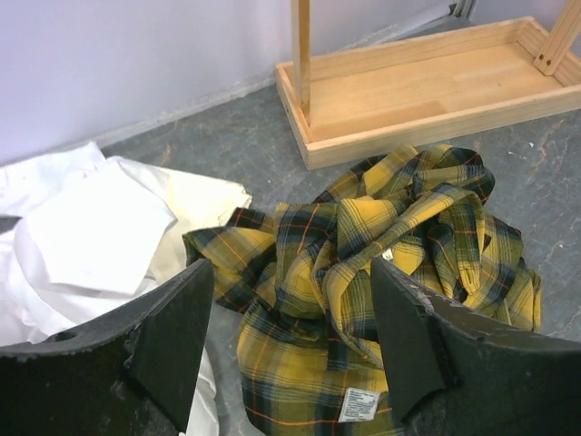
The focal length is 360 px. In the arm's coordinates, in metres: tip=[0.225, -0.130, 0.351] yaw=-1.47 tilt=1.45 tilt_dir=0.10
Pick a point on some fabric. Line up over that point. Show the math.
Fabric: pixel (291, 267)
Where the gripper would land: (302, 374)
Error right in the image ≈ -0.009 m
Error up in the image ≈ 0.100 m
Image right, in the arm's axes = (cos(yaw), sin(yaw)) = (cos(-1.47), sin(-1.47)) = (0.101, -0.995)
Image up, in the arm's axes = (-sin(yaw), cos(yaw)) = (0.995, 0.101)
Move = error right × image right + error up × image up = -0.009 × (0.101, -0.995) + 0.100 × (0.995, 0.101) = (0.099, 0.019) m
Target = tip + move = (0.225, -0.130) + (0.099, 0.019) = (0.324, -0.111) m
Distance to move = √(0.099² + 0.019²) = 0.101 m
Lined up to begin with (within 0.02 m)? 0.101 ≥ 0.02, so no
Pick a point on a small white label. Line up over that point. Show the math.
Small white label: pixel (359, 403)
Where the gripper would land: (302, 374)
Error right in the image ≈ 0.061 m
Error up in the image ≈ -0.030 m
Image right, in the arm's axes = (cos(yaw), sin(yaw)) = (cos(-1.47), sin(-1.47)) = (0.101, -0.995)
Image up, in the arm's axes = (-sin(yaw), cos(yaw)) = (0.995, 0.101)
Move = error right × image right + error up × image up = 0.061 × (0.101, -0.995) + (-0.030) × (0.995, 0.101) = (-0.024, -0.064) m
Target = tip + move = (0.225, -0.130) + (-0.024, -0.064) = (0.201, -0.194) m
Distance to move = √((-0.024)² + (-0.064)²) = 0.068 m
Lined up to begin with (within 0.02 m)? 0.068 ≥ 0.02, so no
